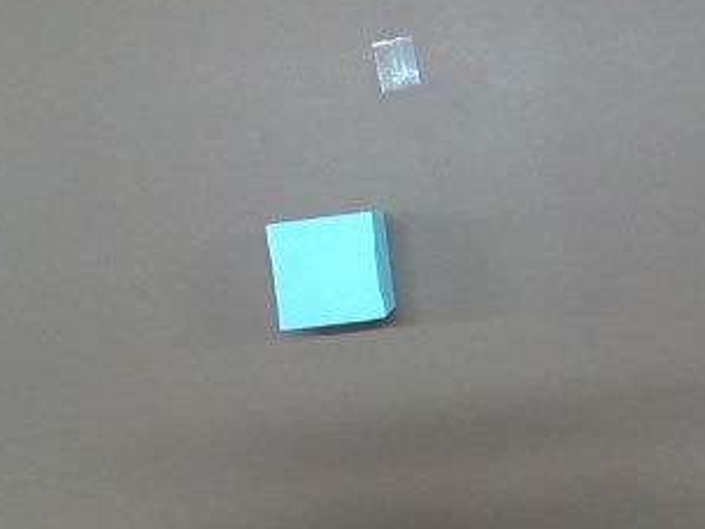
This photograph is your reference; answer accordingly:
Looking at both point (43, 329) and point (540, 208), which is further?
point (43, 329)

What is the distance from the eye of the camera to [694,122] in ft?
1.71

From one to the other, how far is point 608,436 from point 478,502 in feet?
0.29

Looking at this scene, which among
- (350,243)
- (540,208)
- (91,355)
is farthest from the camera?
(91,355)

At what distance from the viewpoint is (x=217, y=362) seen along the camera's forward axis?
1.867 feet

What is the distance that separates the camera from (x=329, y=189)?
0.55m

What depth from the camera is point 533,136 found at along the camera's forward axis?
535mm

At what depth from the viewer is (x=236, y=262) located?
564 millimetres

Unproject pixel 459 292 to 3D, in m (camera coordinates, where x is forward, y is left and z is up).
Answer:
(0.546, -0.066, -0.017)

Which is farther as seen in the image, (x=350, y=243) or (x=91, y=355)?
(x=91, y=355)

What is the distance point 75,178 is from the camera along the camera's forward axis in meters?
0.57

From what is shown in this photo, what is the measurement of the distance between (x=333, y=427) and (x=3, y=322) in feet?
0.72

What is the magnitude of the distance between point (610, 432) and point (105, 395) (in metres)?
0.32

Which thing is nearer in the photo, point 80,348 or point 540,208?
point 540,208

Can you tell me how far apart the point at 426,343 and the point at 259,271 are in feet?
0.37

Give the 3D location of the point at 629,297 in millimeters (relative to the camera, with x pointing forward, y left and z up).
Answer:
(532, -167, -20)

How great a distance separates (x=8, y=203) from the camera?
0.58 metres

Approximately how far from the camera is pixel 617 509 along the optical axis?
1.771 ft

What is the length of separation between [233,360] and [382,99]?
0.18 m

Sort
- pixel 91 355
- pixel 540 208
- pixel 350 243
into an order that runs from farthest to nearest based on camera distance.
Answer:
pixel 91 355 > pixel 540 208 > pixel 350 243

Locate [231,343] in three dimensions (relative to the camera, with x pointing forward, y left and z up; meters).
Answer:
(0.567, 0.074, -0.049)

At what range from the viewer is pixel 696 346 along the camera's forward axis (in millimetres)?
528

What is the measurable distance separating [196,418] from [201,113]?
0.620ft
